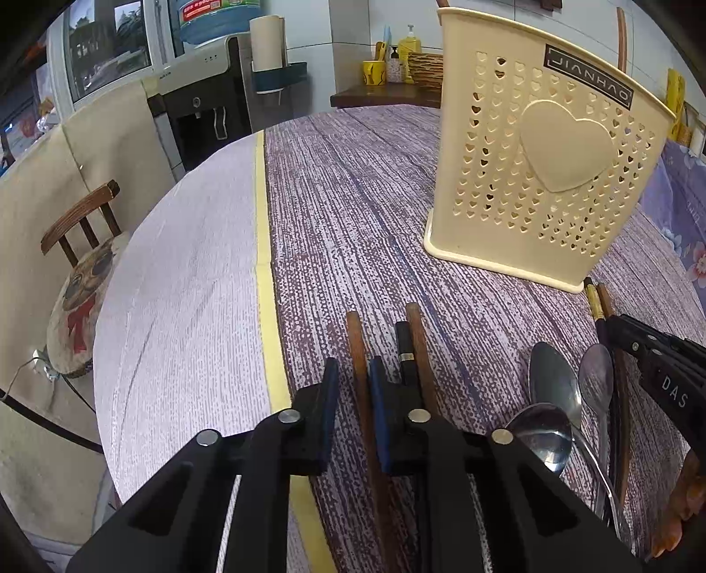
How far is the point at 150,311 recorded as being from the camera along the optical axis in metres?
0.157

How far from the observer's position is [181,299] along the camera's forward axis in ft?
0.533

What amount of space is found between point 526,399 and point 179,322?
209 millimetres

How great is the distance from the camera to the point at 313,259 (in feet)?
0.581

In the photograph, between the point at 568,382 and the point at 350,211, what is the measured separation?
19.3 cm

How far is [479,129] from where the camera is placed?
0.102m

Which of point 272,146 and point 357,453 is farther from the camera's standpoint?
point 272,146

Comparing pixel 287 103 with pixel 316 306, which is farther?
pixel 287 103

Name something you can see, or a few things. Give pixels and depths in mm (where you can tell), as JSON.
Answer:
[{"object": "wooden chair", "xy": [79, 247]}, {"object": "brown wooden chopstick", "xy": [356, 347], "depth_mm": 134}, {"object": "yellow strip", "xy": [264, 265], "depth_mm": 178}, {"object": "black chopstick", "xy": [403, 347], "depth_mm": 130}, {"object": "cream perforated utensil holder", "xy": [538, 168], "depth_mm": 104}]

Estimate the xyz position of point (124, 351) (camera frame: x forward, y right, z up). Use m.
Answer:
(0.135, -0.160, -0.039)

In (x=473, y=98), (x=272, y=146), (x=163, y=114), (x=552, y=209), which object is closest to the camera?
(x=473, y=98)

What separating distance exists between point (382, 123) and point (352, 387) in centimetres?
41.8

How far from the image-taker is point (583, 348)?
124mm

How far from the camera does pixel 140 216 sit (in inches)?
24.57

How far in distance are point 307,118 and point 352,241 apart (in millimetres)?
389

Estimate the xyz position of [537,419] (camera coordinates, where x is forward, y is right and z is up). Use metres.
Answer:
(0.086, 0.077, -0.052)

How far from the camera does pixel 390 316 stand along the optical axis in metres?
0.148

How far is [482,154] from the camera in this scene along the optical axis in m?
0.112
